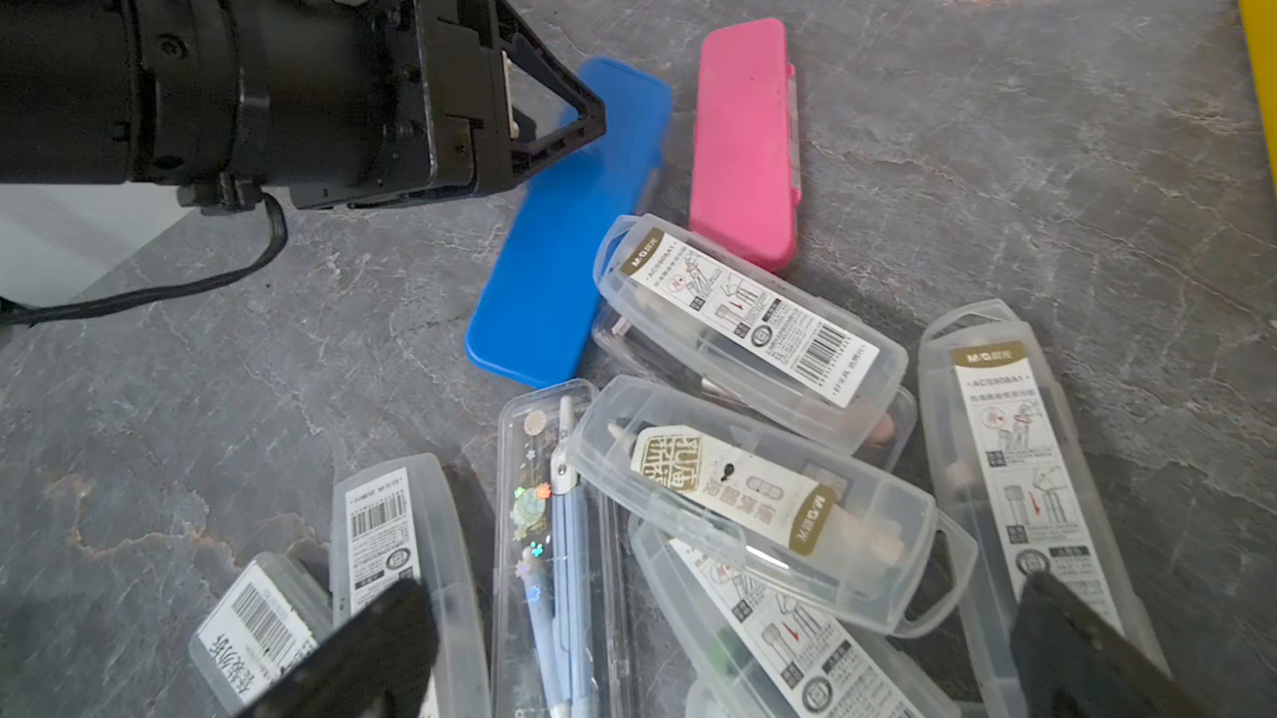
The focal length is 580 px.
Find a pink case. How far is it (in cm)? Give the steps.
Pixel: (748, 194)
Edges: (695, 139), (797, 146)
Size in pixels = √((797 - 695)² + (146 - 139)²) = 102 px
True size ≈ 5.4 cm
Distance = focal length · true size / size in pixels = 580 · 5.4 / 102 = 30.7 cm
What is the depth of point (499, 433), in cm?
25.6
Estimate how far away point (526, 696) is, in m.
0.198
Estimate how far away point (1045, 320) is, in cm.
23.4
